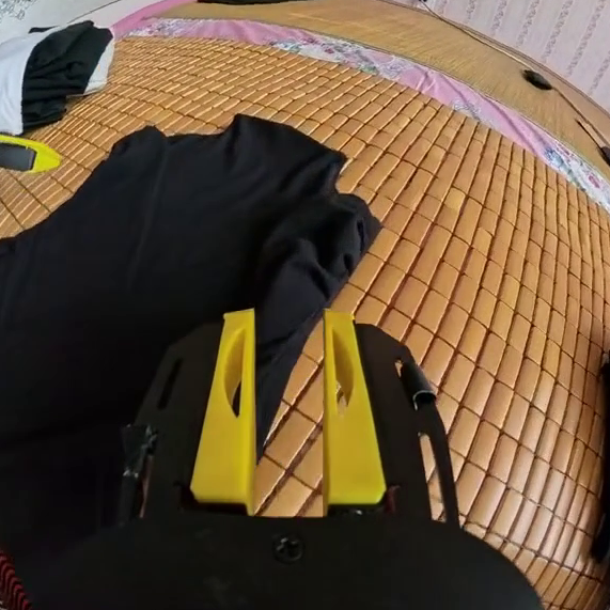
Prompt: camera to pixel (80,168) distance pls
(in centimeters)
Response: 38.1 cm

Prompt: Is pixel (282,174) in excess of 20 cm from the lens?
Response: Yes

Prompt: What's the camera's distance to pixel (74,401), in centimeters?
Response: 22.1 cm

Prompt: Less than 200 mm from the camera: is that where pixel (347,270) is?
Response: No

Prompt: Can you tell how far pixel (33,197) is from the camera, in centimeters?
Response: 34.9 cm

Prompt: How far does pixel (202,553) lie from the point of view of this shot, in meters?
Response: 0.041 m

